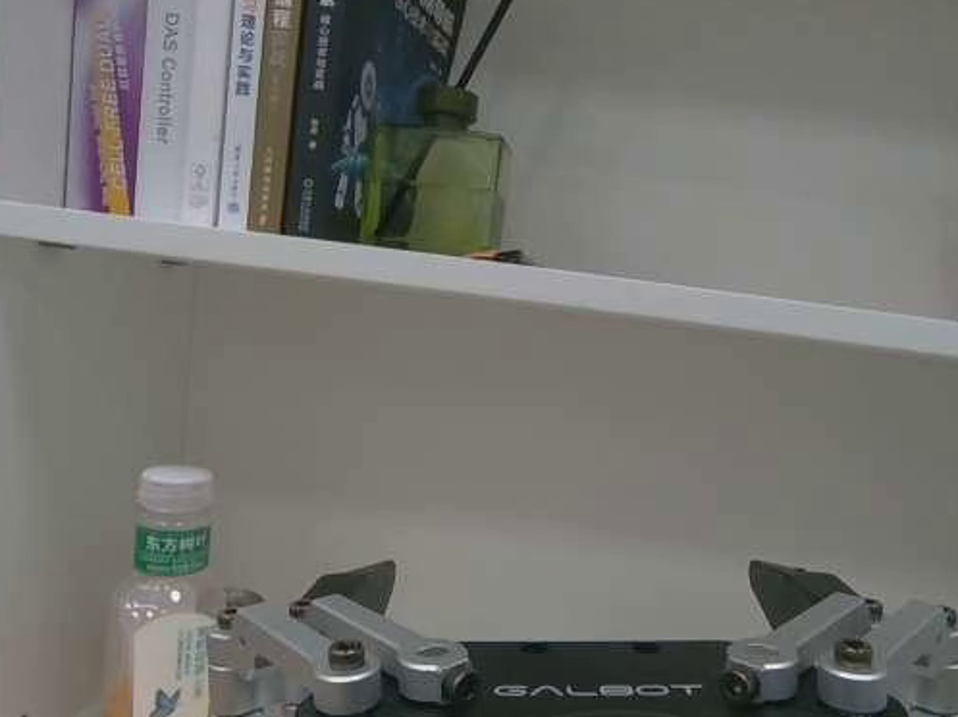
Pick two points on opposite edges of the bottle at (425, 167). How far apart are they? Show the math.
Physical size ≈ 9.4 cm
Edge pixels: (368, 162), (508, 176)
Size in pixels = √((508 − 368)² + (176 − 162)²) = 141 px
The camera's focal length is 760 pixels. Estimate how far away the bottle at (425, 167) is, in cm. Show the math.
Distance = focal length × physical size / size in pixels = 760 × 9.4 / 141 = 50.7 cm
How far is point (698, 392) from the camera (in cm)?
64.2
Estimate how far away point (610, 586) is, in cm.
66.1
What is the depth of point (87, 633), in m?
0.55
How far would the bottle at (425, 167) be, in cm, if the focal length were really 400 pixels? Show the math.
Distance = focal length × physical size / size in pixels = 400 × 9.4 / 141 = 26.7 cm
